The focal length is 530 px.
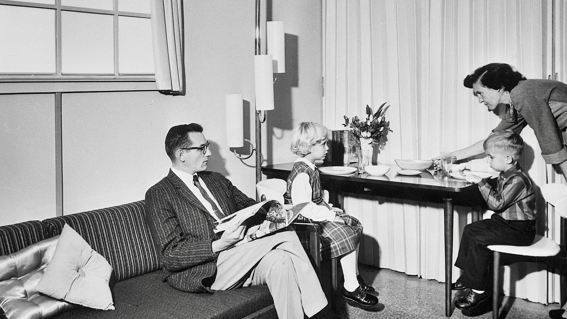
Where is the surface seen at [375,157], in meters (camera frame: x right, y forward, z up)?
(0.78, 4.43, 0.02)

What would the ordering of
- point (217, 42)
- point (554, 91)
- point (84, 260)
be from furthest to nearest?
point (217, 42) → point (554, 91) → point (84, 260)

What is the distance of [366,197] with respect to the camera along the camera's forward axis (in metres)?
4.48

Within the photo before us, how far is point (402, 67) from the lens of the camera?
4229 millimetres

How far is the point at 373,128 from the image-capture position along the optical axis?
13.4 feet

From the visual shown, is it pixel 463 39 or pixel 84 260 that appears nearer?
pixel 84 260

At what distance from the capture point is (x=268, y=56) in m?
3.78

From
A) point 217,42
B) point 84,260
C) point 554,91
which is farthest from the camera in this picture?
point 217,42

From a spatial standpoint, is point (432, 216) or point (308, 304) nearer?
point (308, 304)

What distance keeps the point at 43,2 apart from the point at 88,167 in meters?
0.92

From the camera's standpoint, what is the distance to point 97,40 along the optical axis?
308 centimetres

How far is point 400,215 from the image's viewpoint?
4.29 m

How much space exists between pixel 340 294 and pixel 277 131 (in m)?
1.42

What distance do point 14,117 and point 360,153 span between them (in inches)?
93.6

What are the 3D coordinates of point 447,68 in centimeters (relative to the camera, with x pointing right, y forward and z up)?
(125, 398, 69)

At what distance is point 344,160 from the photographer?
14.3ft

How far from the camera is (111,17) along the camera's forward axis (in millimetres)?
3147

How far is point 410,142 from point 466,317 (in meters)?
1.46

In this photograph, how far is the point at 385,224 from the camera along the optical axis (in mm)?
4398

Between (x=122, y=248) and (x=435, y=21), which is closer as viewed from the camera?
(x=122, y=248)

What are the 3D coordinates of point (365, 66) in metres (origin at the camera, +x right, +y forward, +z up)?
(0.70, 4.43, 0.78)

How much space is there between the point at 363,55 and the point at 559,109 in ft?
5.82

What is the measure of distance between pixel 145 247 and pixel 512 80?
2.56 meters
